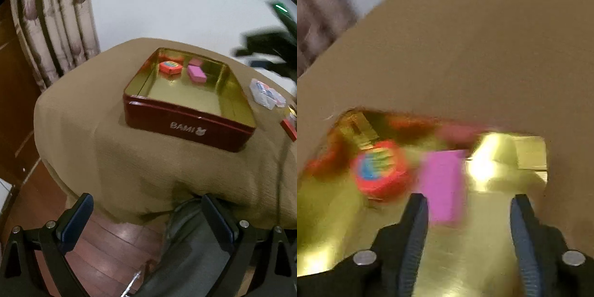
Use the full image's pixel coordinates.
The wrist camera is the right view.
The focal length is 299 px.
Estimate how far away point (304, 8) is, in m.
0.711
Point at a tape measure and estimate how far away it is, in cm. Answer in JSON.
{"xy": [379, 170], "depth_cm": 24.5}
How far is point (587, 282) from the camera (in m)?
0.066
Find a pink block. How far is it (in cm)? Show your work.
Pixel: (445, 192)
Edges: (415, 187), (465, 187)
Size in pixels = 465 - 415 = 50 px
True size ~ 4.1 cm
Depth = focal length * true size / size in pixels = 299 * 4.1 / 50 = 24.5 cm
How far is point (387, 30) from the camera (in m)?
0.486
